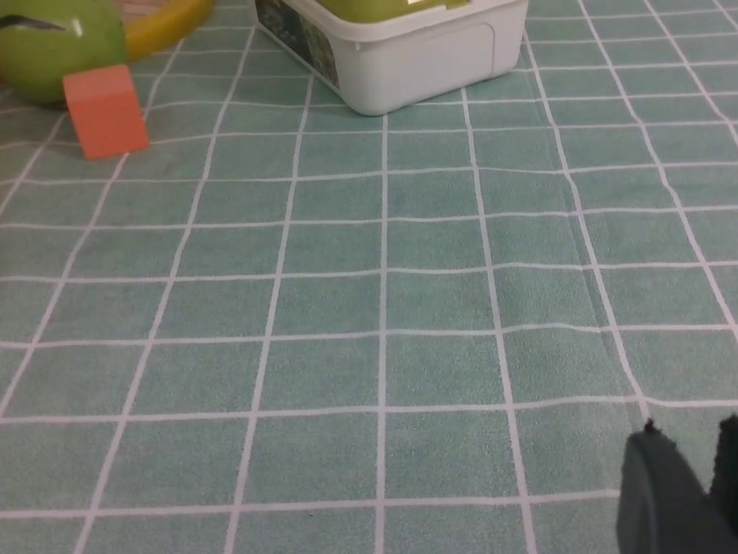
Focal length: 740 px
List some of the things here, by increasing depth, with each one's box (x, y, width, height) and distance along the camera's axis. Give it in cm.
1. orange block: [64, 64, 86, 96], 39.8 cm
2. white plastic container: [248, 0, 280, 116], 41.1 cm

